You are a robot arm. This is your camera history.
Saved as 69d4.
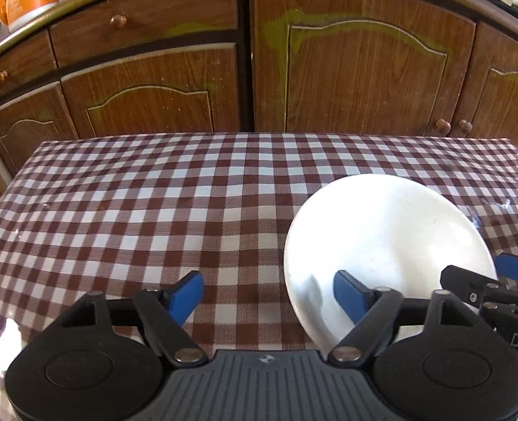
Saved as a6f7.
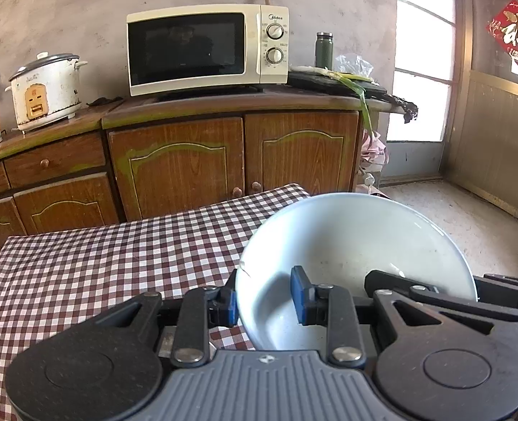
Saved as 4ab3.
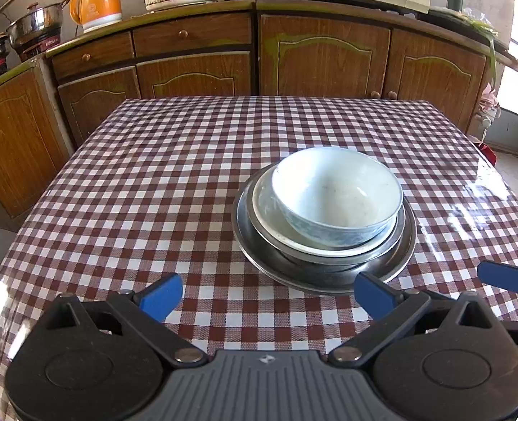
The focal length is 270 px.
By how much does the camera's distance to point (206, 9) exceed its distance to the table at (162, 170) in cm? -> 15.1
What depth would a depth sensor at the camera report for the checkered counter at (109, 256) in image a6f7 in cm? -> 51.9
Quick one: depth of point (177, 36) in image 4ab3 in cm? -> 60.9
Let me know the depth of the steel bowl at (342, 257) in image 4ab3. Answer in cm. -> 21.5
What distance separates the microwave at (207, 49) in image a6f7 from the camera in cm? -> 65.6
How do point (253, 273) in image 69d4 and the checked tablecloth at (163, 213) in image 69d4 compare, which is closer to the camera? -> point (253, 273) in image 69d4
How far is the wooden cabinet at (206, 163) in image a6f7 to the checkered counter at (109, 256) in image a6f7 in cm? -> 37.5
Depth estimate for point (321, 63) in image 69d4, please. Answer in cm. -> 36.6
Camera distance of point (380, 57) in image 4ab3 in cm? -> 61.7
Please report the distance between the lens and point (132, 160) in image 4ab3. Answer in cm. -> 42.5
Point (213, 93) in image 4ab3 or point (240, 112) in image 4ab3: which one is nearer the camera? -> point (240, 112) in image 4ab3
